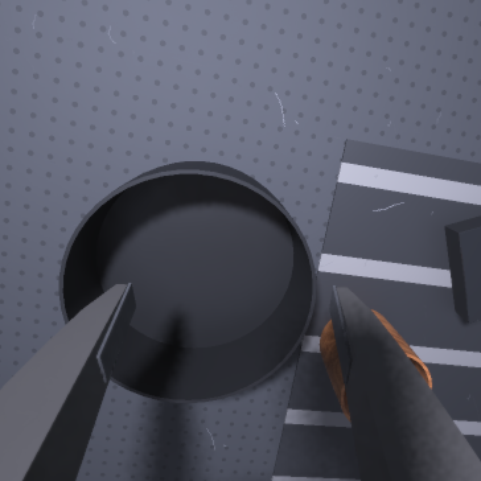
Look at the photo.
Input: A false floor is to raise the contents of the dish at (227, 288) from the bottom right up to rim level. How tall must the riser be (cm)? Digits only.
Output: 4.6
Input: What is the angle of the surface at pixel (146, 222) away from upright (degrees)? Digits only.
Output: 90
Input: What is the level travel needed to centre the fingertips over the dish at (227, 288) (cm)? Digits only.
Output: 2.5
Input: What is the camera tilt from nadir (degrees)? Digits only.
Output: 18
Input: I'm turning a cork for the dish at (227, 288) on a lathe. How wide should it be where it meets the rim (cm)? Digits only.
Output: 11.9
